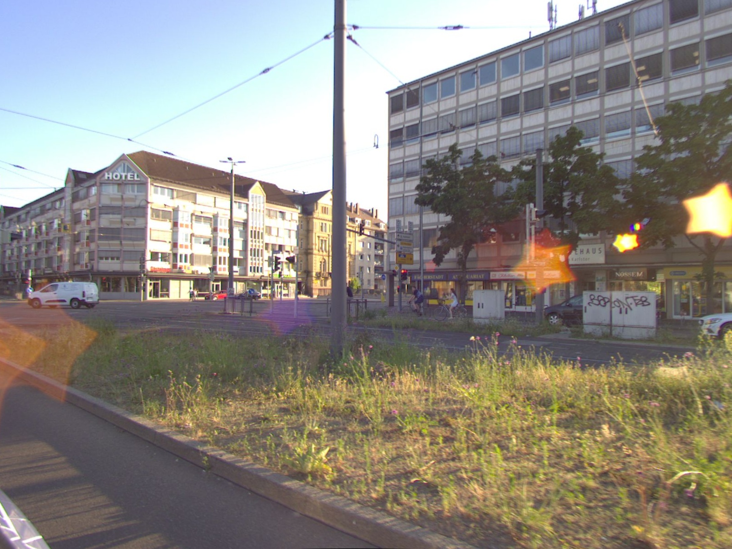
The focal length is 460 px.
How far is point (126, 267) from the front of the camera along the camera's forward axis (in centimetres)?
6201

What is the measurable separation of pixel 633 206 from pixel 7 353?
2652cm

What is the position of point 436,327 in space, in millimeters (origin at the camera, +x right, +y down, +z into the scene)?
(2583, 1901, 16775)

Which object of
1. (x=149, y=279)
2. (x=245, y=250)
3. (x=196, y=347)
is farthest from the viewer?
(x=245, y=250)

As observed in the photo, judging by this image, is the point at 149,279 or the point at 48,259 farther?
the point at 48,259

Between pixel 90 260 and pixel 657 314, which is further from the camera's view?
pixel 90 260

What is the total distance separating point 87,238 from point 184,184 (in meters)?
15.5

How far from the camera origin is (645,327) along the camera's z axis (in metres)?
14.2

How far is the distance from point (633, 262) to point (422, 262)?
13.5 meters

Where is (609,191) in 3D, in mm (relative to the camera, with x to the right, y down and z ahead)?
(12656, -4213, 24000)

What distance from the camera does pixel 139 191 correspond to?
217 ft

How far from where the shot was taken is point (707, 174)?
22760 millimetres

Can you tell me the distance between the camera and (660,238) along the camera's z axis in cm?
2278

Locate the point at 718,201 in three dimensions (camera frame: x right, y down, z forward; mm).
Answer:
(15720, -3136, 20655)

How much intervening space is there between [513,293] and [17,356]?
32.5 metres

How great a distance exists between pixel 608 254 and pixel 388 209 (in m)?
18.9

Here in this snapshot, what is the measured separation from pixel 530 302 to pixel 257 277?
53560mm

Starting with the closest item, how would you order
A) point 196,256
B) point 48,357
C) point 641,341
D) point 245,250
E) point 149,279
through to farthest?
point 48,357 → point 641,341 → point 149,279 → point 196,256 → point 245,250

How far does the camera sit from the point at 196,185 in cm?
7115

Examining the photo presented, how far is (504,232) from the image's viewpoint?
1245 inches

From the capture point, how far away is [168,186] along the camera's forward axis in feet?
213

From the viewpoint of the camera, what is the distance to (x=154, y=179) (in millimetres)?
64838

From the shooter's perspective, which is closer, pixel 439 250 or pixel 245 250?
pixel 439 250
